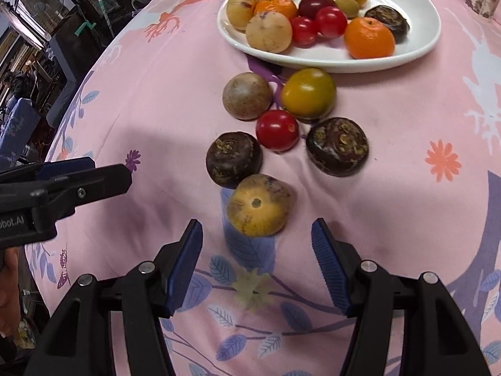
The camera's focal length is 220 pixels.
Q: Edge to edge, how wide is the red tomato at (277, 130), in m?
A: About 0.030m, judging by the image.
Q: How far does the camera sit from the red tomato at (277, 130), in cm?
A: It's about 14.8cm away.
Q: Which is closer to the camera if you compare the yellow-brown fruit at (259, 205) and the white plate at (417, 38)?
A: The yellow-brown fruit is in front.
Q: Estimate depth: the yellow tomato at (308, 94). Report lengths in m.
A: Estimated at 0.143m.
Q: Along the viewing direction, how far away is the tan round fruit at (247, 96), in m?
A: I'd say 0.166m.
